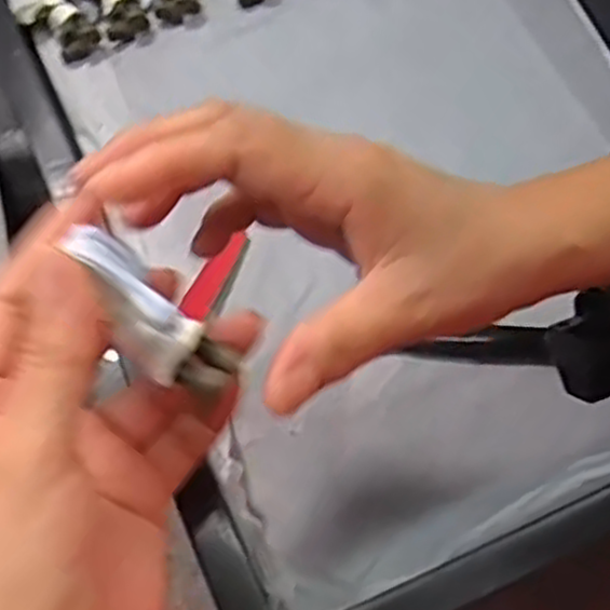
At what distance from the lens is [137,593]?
22.5 centimetres

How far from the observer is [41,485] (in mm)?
196

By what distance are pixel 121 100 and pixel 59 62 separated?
43 mm

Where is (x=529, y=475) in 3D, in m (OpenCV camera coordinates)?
(0.105, 0.082, 0.394)

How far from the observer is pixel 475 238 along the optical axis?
0.268m

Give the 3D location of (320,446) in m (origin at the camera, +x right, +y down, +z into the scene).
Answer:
(0.007, 0.070, 0.405)

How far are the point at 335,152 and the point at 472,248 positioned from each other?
5.2 centimetres

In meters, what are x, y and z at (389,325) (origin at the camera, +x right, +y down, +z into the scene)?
(0.025, 0.007, 0.257)

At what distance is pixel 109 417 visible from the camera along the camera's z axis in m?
0.260

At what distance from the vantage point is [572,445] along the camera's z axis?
0.402 meters

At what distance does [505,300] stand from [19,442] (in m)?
0.159

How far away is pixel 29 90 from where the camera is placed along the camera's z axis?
1.266 ft

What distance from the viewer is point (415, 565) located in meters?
0.375

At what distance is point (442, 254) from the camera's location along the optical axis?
0.862ft

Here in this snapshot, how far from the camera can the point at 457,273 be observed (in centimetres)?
26.4
